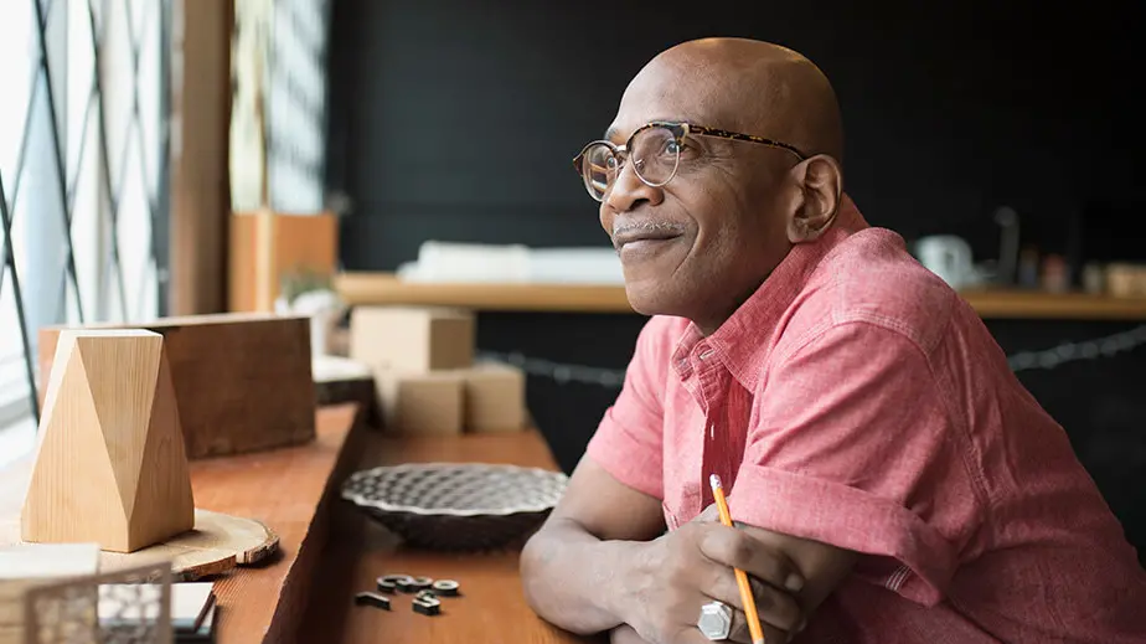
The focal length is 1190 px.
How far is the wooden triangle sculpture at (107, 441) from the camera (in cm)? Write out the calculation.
Edges: (110, 329), (110, 551)
True size ≈ 22.5 cm
Size in pixels = 551 − 329 = 222 px
Distance = focal length × true size / size in pixels = 1190 × 22.5 / 222 = 120.6 cm
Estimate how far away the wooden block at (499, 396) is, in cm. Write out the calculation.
Edges: (491, 361), (491, 432)
True size ≈ 18.0 cm
Size in pixels = 432 − 361 = 71 px
Distance = focal length × true size / size in pixels = 1190 × 18.0 / 71 = 301.7 cm
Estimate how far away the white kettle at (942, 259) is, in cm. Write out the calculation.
Edges: (918, 239), (976, 284)
True size ≈ 36.8 cm
Size in pixels = √((976 − 918)² + (284 − 239)²) = 73 px
Distance = focal length × true size / size in pixels = 1190 × 36.8 / 73 = 599.9 cm
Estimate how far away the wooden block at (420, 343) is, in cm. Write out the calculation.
Edges: (349, 338), (475, 340)
True size ≈ 33.2 cm
Size in pixels = √((475 − 349)² + (340 − 338)²) = 126 px
Distance = focal length × true size / size in pixels = 1190 × 33.2 / 126 = 313.6 cm
